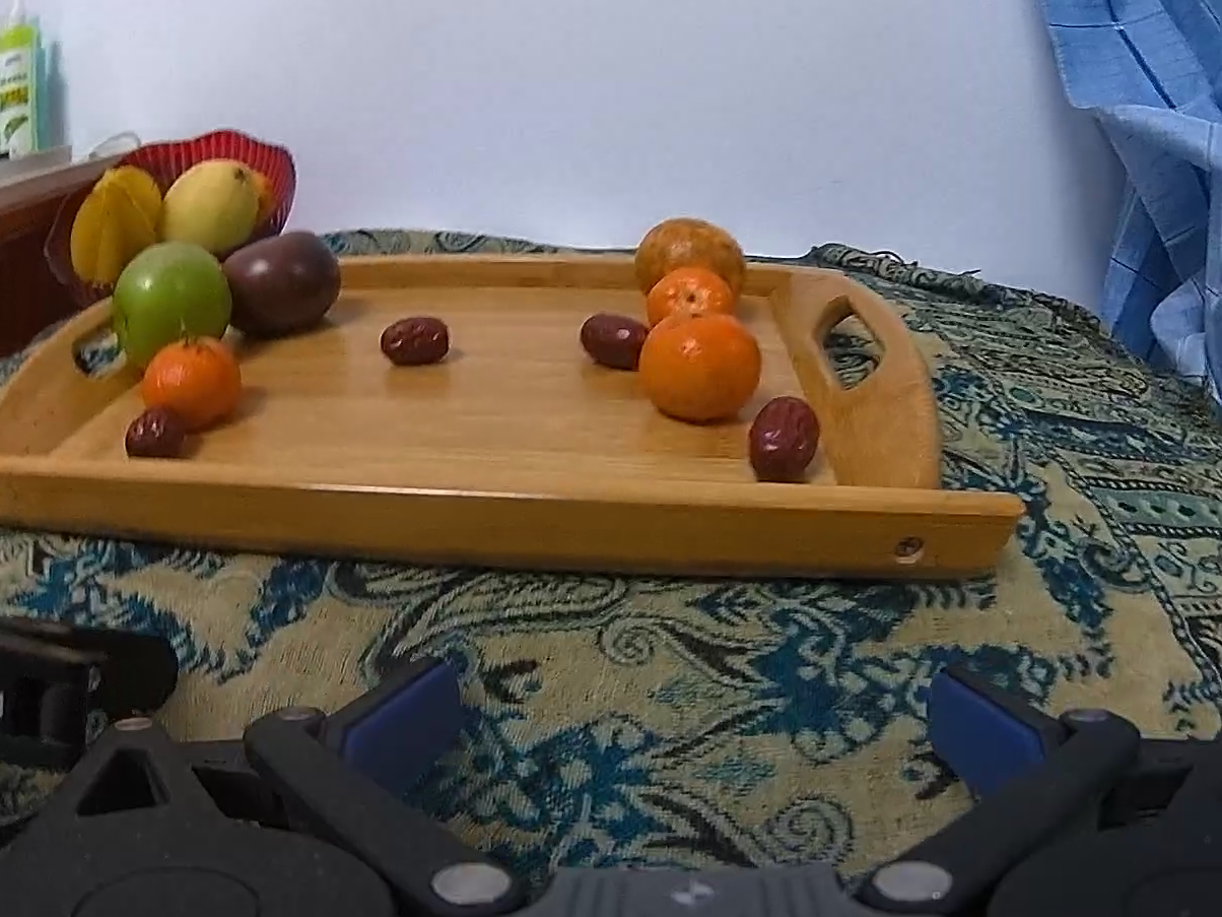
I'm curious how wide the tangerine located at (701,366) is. That'd be about 4.1 centimeters.
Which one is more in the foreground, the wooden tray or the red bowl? The wooden tray.
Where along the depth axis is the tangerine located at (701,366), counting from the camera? The depth is 24.5 centimeters.
